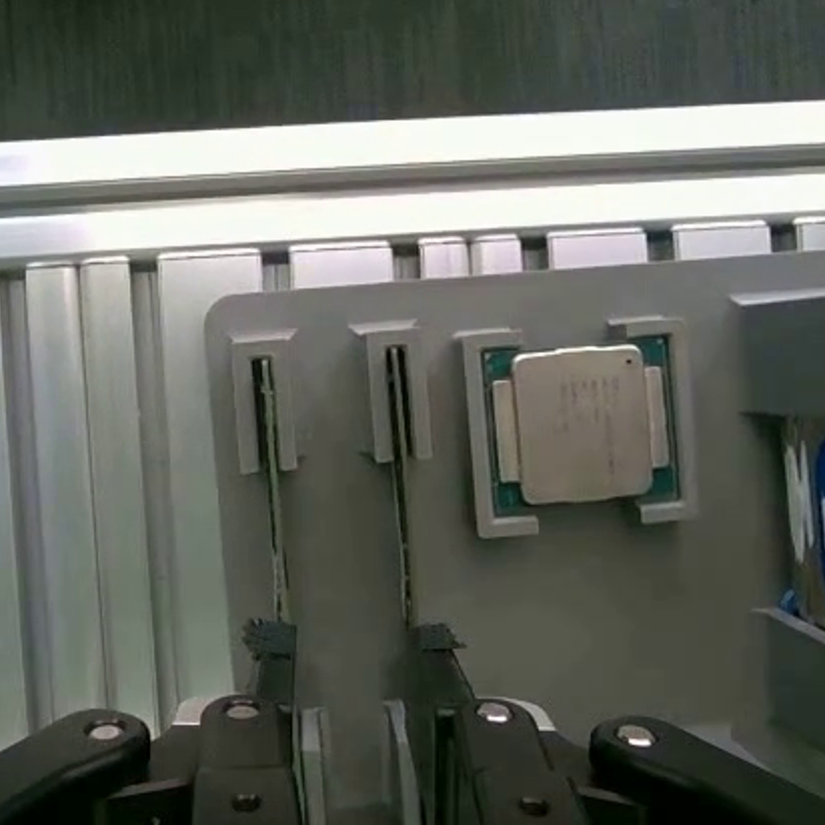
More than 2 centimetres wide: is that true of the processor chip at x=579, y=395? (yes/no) Yes
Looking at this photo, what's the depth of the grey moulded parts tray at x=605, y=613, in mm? ~234 millimetres
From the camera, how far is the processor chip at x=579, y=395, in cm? ~22.1 centimetres
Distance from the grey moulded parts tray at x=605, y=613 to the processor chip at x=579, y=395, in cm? ~6.9 centimetres
